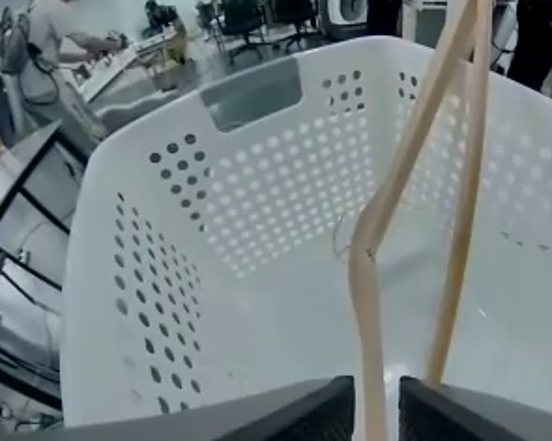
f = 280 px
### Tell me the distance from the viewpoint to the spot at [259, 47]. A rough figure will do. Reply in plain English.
Relative to the camera, the spot at [259, 47] sits at a depth of 371 cm.

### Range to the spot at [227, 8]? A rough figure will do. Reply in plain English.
The range from the camera to the spot at [227, 8] is 317 cm.

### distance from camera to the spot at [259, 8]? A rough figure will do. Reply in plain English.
The estimated depth of the spot at [259, 8] from the camera is 321 cm.

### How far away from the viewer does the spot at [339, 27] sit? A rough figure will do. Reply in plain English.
The z-distance from the camera to the spot at [339, 27] is 327 cm.

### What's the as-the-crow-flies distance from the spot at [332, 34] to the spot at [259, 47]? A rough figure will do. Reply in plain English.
Taking depth into account, the spot at [332, 34] and the spot at [259, 47] are 99 cm apart.

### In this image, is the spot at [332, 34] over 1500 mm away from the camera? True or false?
true

